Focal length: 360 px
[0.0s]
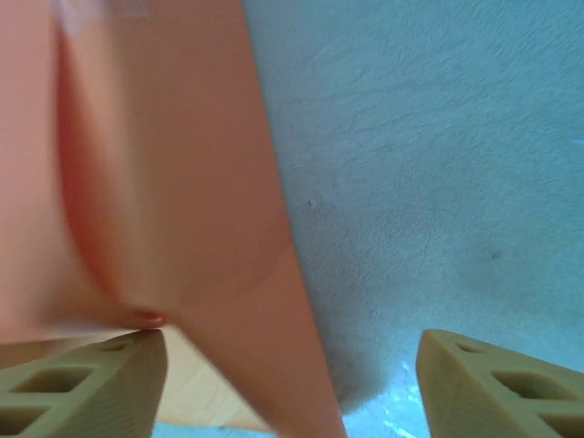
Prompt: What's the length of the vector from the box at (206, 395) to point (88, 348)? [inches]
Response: around 3.3 inches

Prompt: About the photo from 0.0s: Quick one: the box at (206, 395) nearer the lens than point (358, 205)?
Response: nope

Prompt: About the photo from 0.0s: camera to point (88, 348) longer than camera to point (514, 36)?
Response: nope

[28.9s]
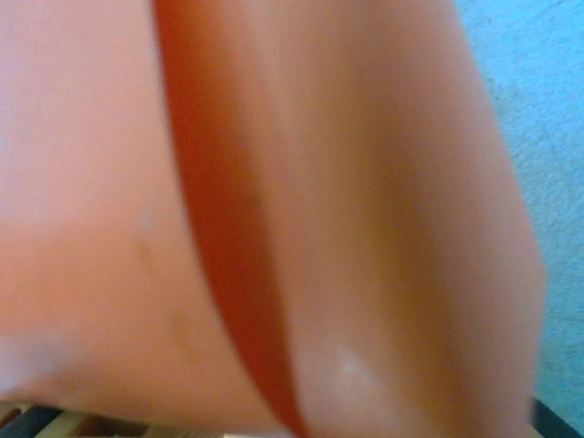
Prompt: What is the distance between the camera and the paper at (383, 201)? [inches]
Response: around 3.3 inches

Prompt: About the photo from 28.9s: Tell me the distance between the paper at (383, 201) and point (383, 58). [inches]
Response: around 1.3 inches

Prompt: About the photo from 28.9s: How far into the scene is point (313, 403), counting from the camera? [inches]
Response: around 3.1 inches

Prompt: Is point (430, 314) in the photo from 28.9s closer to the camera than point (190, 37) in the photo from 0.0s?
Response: yep

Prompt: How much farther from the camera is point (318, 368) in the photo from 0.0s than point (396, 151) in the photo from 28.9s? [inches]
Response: 1.8 inches

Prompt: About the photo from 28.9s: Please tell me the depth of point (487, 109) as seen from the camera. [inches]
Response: around 3.0 inches

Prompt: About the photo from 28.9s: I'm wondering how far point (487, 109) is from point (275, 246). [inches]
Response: around 2.2 inches

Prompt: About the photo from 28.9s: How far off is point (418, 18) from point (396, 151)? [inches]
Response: around 1.2 inches

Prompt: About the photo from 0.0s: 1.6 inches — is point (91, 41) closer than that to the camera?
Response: nope

